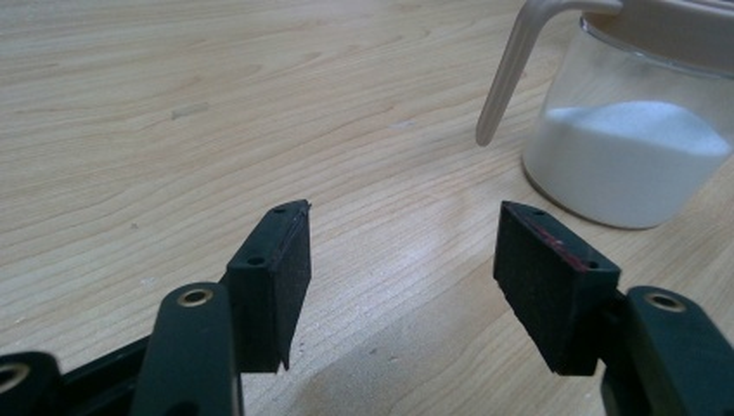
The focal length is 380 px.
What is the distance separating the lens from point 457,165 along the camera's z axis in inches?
7.95

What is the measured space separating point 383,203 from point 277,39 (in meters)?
0.20

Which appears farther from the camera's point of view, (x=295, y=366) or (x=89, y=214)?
(x=89, y=214)

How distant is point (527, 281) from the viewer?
0.279ft

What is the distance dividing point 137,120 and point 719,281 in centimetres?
29.3

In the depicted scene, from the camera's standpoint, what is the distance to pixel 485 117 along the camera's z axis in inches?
6.85

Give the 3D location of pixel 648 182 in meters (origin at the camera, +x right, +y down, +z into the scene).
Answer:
(0.120, -0.010, 0.157)

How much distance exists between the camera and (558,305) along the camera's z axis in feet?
0.24

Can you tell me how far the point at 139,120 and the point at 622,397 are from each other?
23.8 centimetres

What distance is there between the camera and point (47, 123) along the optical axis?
0.20 metres

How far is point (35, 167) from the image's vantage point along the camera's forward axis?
175mm

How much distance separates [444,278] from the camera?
0.15 metres

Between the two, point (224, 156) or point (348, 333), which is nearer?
point (348, 333)

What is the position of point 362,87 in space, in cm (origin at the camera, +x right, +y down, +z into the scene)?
(-0.2, -8.2, 25.6)

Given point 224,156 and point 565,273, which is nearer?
point 565,273

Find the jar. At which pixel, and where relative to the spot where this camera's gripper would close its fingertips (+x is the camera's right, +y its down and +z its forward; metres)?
(624, 148), offset (0.096, -0.031, 0.041)

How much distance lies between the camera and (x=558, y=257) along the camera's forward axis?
7.3 centimetres
